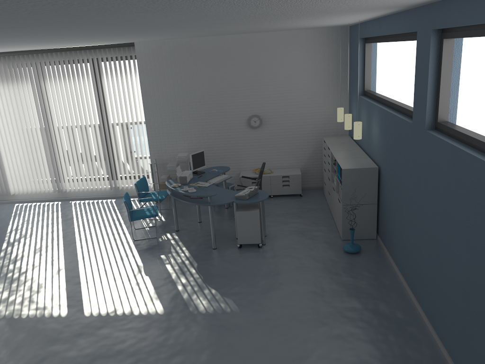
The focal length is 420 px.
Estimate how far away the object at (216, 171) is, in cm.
794.2
